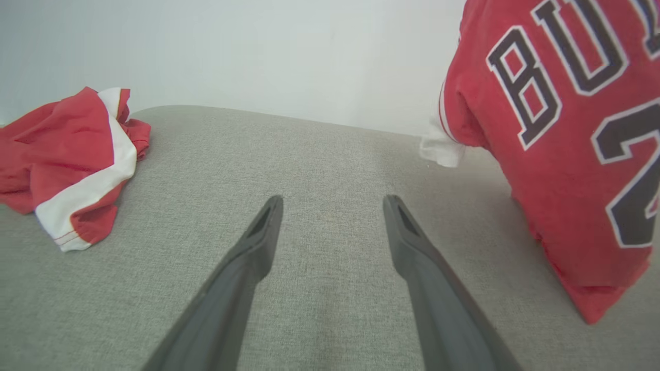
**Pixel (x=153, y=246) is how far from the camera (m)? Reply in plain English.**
Pixel (x=153, y=246) is at a depth of 0.194 meters.

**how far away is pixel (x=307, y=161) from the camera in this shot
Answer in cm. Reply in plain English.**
The depth of pixel (x=307, y=161) is 31.5 centimeters.

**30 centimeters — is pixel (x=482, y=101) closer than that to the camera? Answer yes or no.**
yes

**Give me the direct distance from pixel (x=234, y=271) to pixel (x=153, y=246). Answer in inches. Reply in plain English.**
The segment joining pixel (x=234, y=271) and pixel (x=153, y=246) has a length of 6.5 inches.

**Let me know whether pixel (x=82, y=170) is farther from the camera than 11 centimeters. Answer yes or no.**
yes

